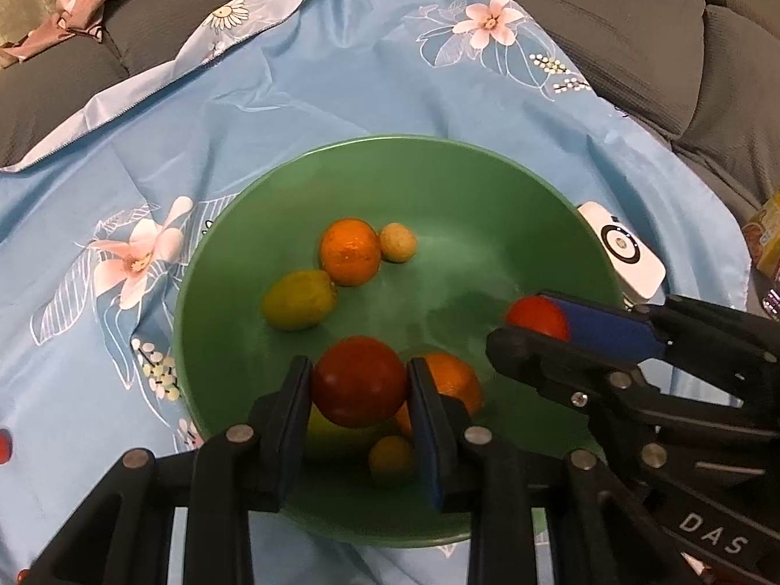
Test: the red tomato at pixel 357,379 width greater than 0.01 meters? yes
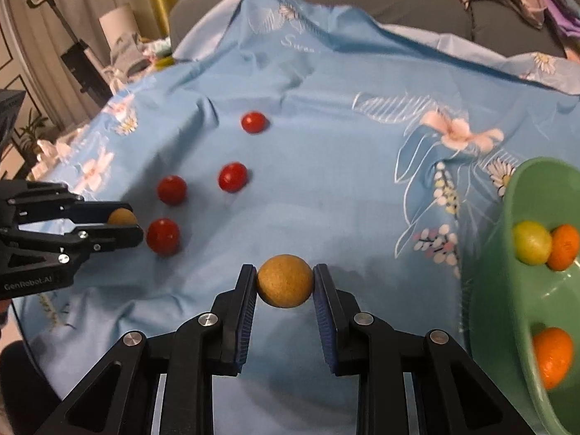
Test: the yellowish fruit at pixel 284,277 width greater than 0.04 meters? no
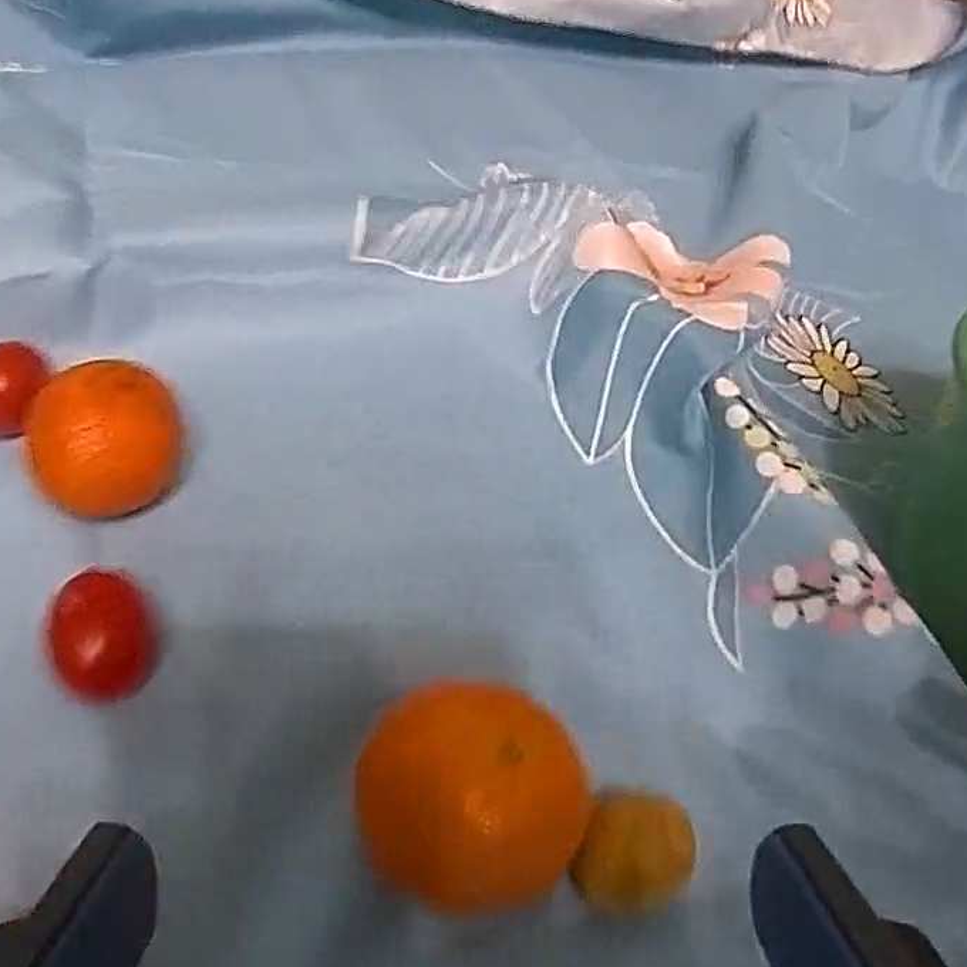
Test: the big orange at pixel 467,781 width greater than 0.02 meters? yes
